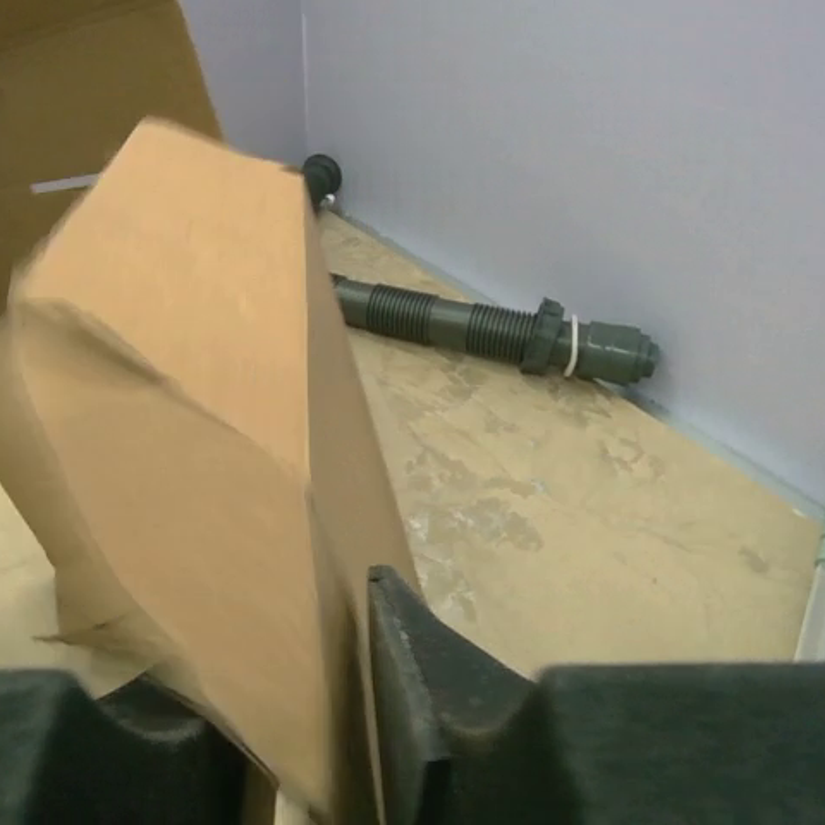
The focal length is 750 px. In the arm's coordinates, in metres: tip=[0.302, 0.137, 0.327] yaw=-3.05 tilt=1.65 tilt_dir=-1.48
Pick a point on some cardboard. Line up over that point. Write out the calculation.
Cardboard: at (195, 592)
Spot straight below the gripper: below the image
Gap right in the image ≈ -0.016 m
Gap up in the image ≈ -0.035 m (measured parallel to the ground, though from here the point appears above the landing spot)
Image right, in the arm's axes = (cos(yaw), sin(yaw)) = (cos(-3.05), sin(-3.05)) = (-0.996, -0.091)
Image up, in the arm's axes = (-sin(yaw), cos(yaw)) = (0.091, -0.996)
Move = gap right × image right + gap up × image up = -0.016 × (-0.996, -0.091) + (-0.035) × (0.091, -0.996) = (0.013, 0.036) m
Goal = tip + move = (0.302, 0.137) + (0.013, 0.036) = (0.315, 0.173) m
Length of the move = √(0.013² + 0.036²) = 0.038 m
Lined up before the move (within 0.02 m)? 0.038 ≥ 0.02, so no
